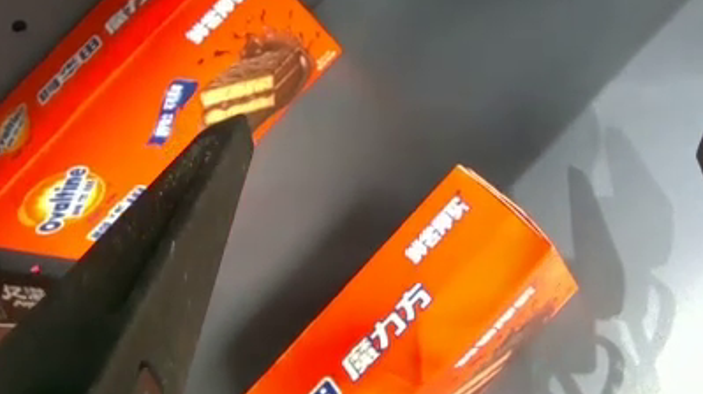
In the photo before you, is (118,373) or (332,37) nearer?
(118,373)

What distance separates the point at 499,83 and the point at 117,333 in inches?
9.69

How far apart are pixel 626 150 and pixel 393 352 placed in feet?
0.513

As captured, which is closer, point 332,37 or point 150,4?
point 150,4

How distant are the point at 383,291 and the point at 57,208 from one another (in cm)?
18.4

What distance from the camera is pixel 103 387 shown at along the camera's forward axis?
0.073 m

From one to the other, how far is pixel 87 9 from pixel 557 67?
0.727 ft

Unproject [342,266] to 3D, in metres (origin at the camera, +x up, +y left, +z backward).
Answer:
(-0.034, 0.004, -0.297)

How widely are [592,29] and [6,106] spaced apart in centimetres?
27.4

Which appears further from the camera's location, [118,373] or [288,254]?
[288,254]

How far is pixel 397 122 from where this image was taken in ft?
1.004

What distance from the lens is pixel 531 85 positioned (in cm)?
28.0

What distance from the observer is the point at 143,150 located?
0.292 meters

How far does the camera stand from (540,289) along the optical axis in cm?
18.2

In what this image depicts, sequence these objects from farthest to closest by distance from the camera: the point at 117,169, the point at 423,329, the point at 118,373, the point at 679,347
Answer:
the point at 117,169 > the point at 679,347 > the point at 423,329 > the point at 118,373

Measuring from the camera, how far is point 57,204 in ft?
0.932

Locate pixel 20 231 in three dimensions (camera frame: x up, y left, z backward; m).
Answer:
(-0.014, 0.146, -0.282)

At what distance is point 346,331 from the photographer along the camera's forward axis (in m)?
0.172

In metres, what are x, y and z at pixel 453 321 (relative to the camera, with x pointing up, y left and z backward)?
(-0.034, -0.029, -0.163)

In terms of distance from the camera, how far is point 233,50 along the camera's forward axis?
0.922 feet

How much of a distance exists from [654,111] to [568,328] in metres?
0.107

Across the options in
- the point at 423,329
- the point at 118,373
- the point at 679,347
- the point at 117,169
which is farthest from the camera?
the point at 117,169

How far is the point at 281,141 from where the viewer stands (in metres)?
0.333
